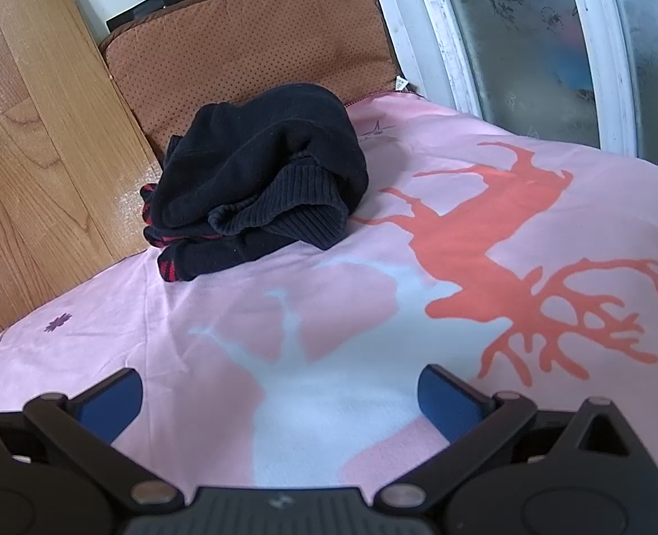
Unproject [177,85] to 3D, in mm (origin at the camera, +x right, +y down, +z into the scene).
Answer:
(-128, -161, 323)

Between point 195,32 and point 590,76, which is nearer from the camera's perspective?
point 195,32

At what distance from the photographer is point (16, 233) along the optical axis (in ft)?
0.952

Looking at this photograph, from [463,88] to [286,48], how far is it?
0.247 metres

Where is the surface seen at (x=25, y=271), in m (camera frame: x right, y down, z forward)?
(-0.267, 0.000, 0.300)

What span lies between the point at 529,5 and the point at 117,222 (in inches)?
21.03

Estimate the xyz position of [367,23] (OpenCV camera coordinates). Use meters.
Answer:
(0.047, -0.264, 0.400)

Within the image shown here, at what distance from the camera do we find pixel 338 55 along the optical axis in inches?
15.36

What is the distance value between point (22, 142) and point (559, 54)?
1.974 ft

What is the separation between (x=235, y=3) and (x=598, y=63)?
0.420m

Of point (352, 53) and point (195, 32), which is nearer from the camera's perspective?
point (195, 32)

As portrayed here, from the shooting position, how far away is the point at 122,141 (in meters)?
0.318

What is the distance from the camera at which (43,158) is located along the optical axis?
0.288 metres

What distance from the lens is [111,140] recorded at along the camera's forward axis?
31.3cm

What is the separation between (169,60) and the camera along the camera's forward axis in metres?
0.315

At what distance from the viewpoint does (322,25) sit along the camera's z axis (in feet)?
1.226

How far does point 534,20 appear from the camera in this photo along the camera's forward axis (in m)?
0.420

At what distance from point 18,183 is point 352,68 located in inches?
13.31

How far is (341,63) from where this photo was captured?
393mm

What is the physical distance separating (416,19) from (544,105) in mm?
205

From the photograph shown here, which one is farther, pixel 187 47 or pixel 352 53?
pixel 352 53
